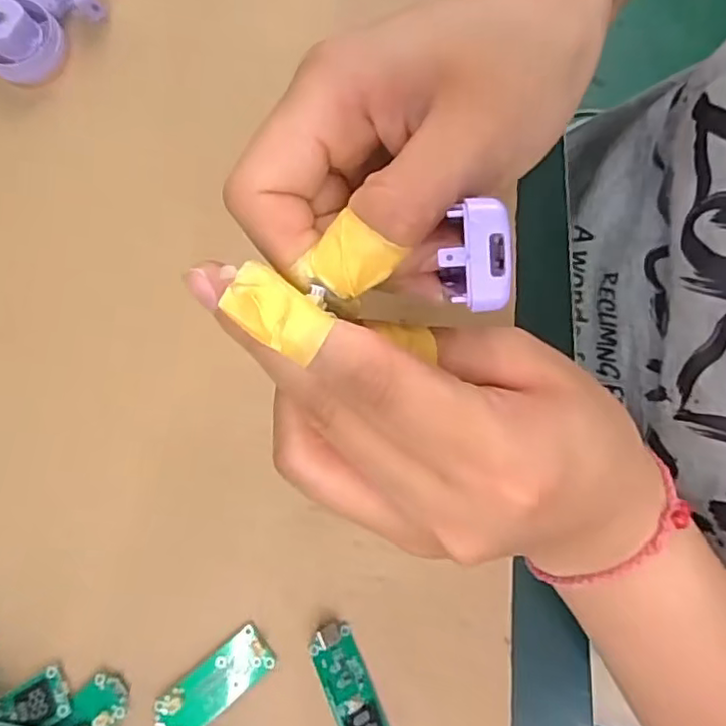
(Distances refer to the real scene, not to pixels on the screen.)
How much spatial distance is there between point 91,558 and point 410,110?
0.770 ft

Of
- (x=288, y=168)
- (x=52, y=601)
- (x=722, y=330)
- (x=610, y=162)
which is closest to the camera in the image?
(x=288, y=168)

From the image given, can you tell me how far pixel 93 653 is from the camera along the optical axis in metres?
0.267

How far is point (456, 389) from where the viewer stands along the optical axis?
0.474 ft

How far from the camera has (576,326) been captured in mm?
334

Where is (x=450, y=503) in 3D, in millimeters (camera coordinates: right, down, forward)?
(19, 31, 150)

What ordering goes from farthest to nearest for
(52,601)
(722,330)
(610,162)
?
(610,162)
(52,601)
(722,330)

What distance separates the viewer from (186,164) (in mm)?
285

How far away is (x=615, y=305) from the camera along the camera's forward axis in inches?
12.47

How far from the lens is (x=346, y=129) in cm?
14.1

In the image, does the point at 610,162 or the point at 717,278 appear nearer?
the point at 717,278

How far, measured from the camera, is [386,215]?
135 millimetres

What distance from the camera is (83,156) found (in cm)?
28.5

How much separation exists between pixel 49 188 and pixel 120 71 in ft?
0.230

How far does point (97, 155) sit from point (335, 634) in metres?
0.246

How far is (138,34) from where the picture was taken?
0.929 feet

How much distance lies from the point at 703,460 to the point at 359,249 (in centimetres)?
16.9

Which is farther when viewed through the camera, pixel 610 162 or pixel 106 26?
pixel 610 162

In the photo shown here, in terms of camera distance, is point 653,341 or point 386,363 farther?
point 653,341

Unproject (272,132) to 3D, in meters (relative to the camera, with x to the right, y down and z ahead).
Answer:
(-0.022, -0.057, 0.139)

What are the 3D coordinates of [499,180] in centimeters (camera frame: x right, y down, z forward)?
(3.2, -4.5, 14.2)

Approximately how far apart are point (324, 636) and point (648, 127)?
295 mm

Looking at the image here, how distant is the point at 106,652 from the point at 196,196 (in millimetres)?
204
